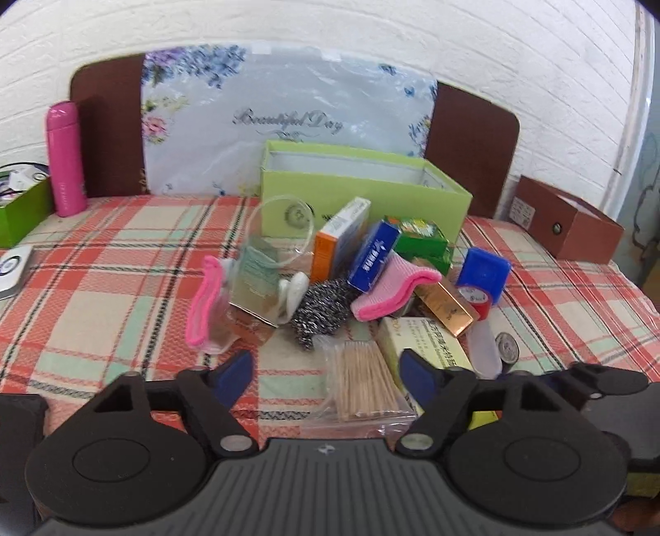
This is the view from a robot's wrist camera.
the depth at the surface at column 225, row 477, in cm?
4.8cm
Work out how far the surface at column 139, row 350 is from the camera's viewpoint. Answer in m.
0.214m
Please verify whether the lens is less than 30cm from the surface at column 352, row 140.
nope
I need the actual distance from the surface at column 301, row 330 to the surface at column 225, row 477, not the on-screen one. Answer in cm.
19.3cm
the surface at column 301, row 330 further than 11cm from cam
yep
